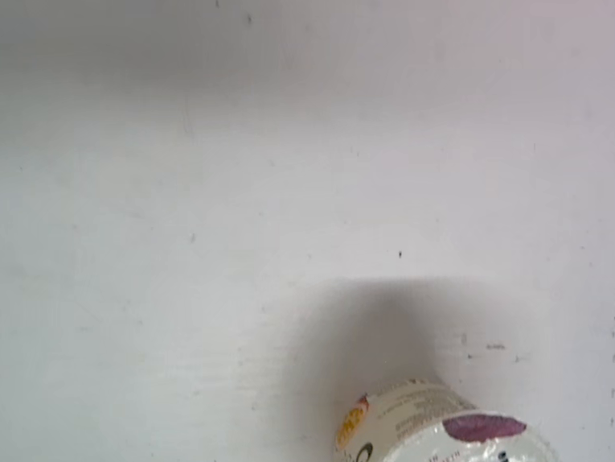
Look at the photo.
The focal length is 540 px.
| lens-to-spot at (302,214) distance | 8.4 inches |
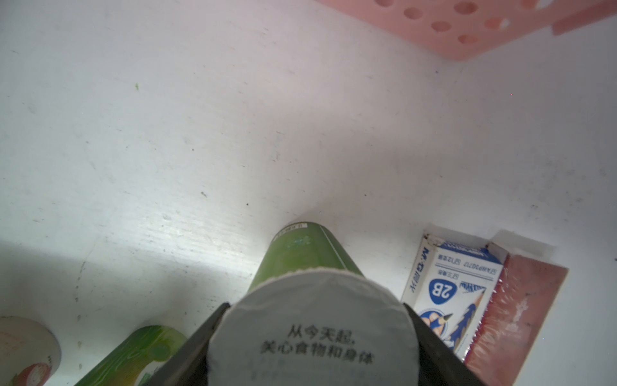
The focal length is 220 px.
| lens-to-pencil packets located at (468,293) distance | 5.4 inches |
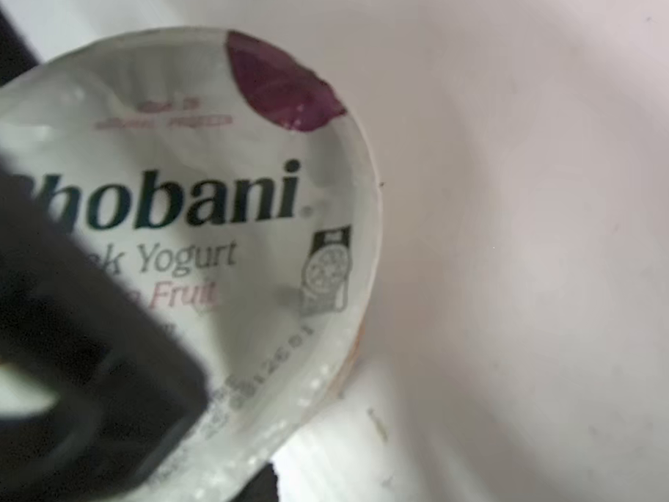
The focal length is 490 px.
| lens-to-lid located at (232,191) distance | 4.2 inches |
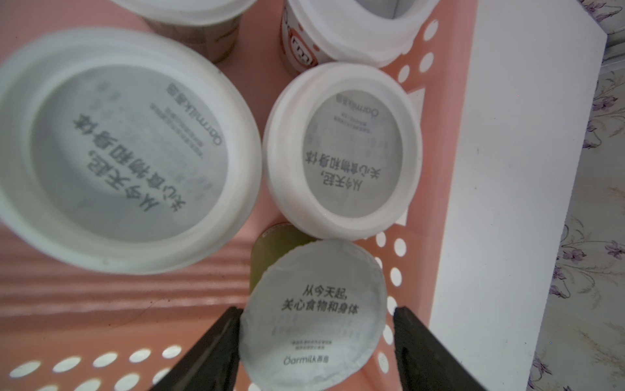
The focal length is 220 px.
| lens-to-foil-lidded cup located at (314,298) distance | 3.4 inches |
